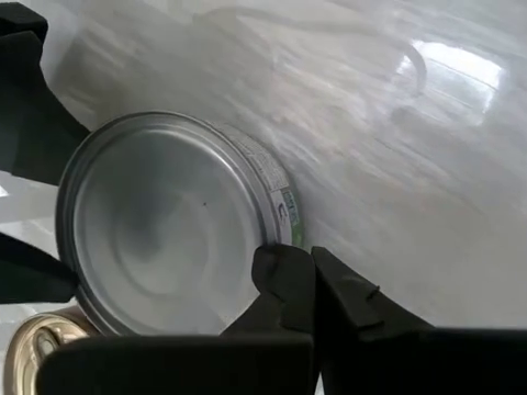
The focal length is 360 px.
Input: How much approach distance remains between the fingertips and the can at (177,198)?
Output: 1.2 centimetres
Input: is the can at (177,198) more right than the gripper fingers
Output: no
